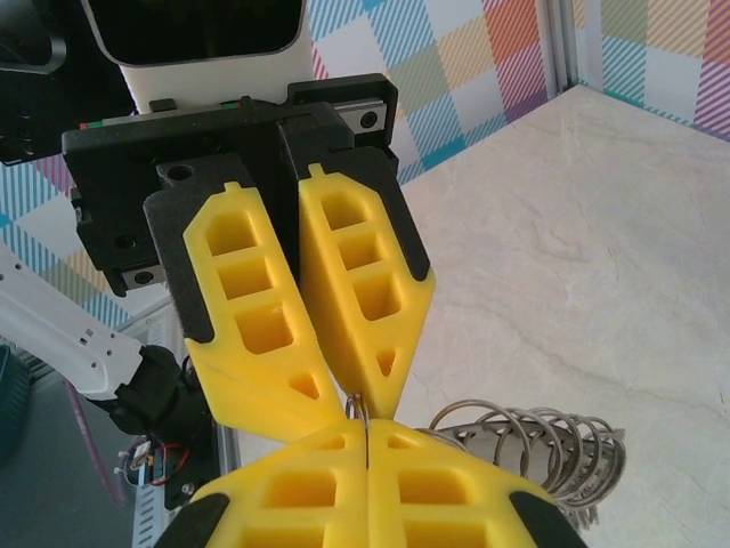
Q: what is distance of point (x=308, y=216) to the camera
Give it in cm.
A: Depth: 10.8 cm.
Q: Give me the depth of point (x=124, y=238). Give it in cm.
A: Somewhere near 13.0 cm.
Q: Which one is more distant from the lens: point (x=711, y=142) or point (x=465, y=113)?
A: Point (x=465, y=113), it's more distant.
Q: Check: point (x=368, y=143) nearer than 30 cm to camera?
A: yes
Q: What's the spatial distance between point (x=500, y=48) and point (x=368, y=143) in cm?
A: Best guess: 71.6 cm.
